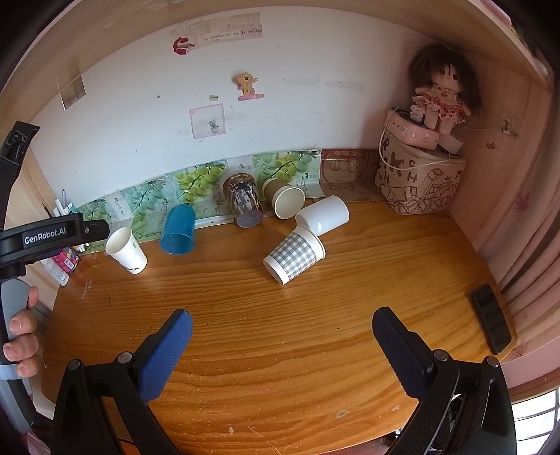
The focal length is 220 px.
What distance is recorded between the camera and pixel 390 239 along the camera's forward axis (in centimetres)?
41.5

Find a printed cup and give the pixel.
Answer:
(245, 201)

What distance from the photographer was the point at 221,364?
0.282 metres

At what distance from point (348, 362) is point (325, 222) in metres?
0.249

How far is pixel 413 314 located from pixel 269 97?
0.486 meters

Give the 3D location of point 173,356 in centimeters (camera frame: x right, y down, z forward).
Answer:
(-5.1, 5.1, 8.1)

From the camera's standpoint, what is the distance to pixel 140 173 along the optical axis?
1.386 feet

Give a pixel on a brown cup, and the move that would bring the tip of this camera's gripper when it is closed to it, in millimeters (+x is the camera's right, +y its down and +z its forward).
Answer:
[284,199], offset (3, -132, 302)

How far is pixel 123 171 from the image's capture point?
1.322 feet

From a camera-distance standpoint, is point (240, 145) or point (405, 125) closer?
point (405, 125)

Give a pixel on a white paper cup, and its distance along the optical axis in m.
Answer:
[126, 249], 0.336 m

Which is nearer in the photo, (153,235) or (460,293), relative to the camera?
(460,293)

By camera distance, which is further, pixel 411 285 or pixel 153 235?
pixel 153 235

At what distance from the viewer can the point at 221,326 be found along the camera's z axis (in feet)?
1.057

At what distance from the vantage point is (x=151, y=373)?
0.062 m

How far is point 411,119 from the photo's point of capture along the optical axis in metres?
0.347

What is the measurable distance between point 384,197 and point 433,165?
0.560 feet

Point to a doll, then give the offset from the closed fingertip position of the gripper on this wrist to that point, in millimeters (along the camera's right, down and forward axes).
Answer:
[440,99], offset (316, -332, 139)

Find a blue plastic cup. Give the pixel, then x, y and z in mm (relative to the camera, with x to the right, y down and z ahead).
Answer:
[177,229], at (-204, -32, 386)

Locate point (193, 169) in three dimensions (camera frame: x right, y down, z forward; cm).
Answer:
(-21.0, -18.0, 45.1)

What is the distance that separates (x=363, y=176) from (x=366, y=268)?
287mm

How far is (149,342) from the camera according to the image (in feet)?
0.240

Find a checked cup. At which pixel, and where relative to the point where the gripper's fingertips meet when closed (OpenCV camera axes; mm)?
[294,257], offset (17, -19, 203)
